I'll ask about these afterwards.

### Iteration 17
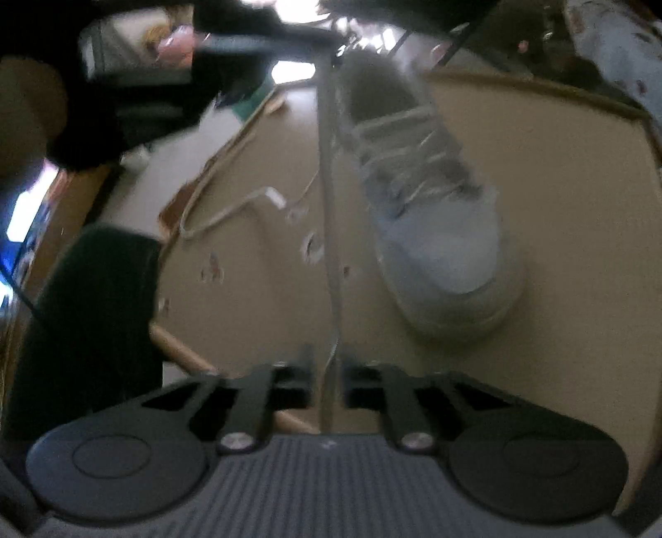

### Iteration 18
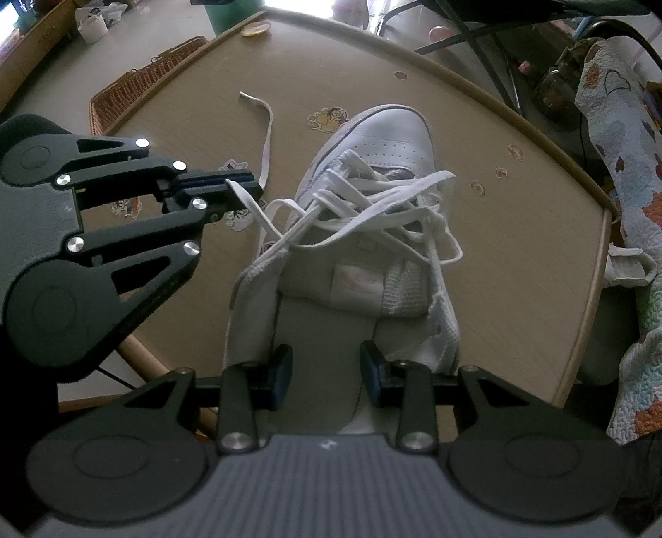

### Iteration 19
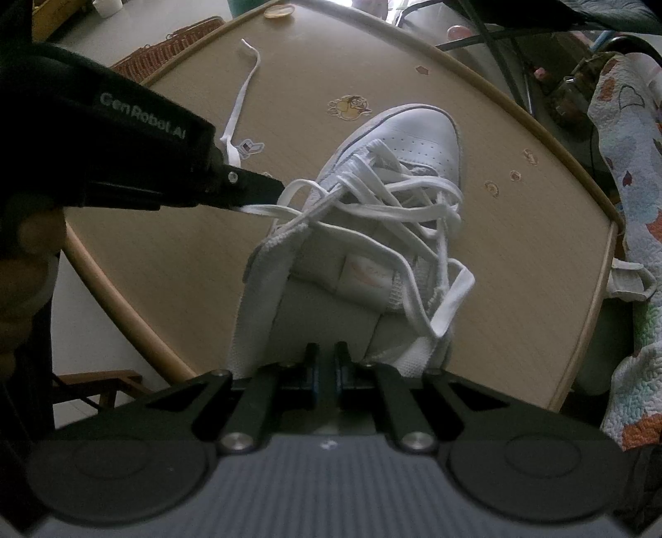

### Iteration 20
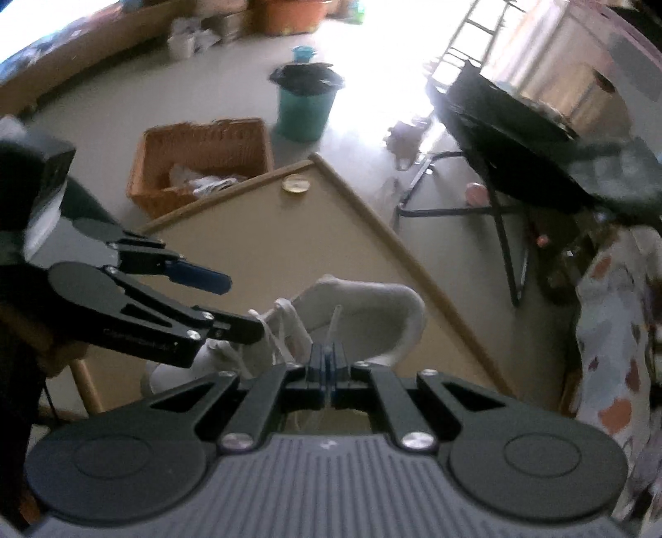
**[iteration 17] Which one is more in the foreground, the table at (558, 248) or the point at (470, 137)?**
The table at (558, 248)

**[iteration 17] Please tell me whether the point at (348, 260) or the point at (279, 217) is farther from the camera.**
The point at (279, 217)

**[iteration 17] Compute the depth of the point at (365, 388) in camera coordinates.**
85mm

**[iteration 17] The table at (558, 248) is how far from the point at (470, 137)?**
118mm

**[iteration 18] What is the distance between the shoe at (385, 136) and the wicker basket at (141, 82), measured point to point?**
877mm

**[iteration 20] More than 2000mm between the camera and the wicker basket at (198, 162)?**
Nope

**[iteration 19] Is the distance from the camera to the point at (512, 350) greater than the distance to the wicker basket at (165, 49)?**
Nope

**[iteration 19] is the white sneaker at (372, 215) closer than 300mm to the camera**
Yep

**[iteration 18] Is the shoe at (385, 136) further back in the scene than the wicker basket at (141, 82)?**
Nope

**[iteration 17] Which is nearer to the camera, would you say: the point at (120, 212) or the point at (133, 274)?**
The point at (133, 274)

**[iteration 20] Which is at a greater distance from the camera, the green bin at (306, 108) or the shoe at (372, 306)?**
The green bin

